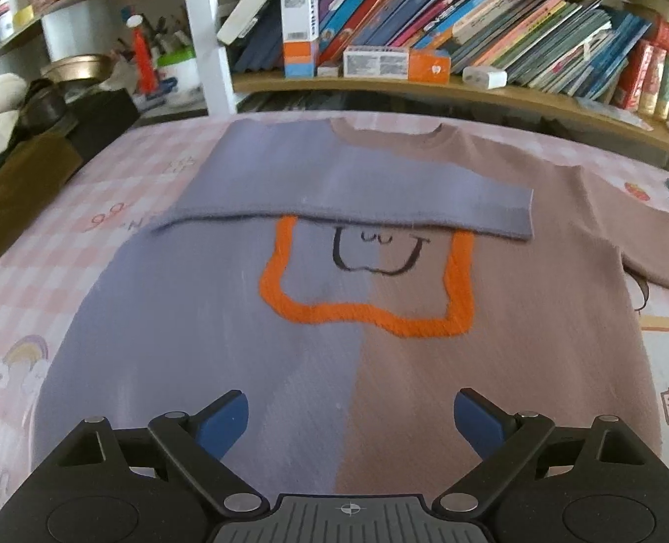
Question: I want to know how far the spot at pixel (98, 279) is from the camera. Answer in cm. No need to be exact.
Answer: 24 cm.

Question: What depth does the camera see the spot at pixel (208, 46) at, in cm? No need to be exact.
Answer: 43 cm.

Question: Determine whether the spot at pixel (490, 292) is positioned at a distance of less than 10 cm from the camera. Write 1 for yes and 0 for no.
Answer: 0

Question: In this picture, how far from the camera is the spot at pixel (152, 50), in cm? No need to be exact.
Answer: 58 cm.

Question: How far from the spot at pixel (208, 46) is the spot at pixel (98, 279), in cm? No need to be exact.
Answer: 37 cm.

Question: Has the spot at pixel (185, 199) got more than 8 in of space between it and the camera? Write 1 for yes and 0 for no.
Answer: 1

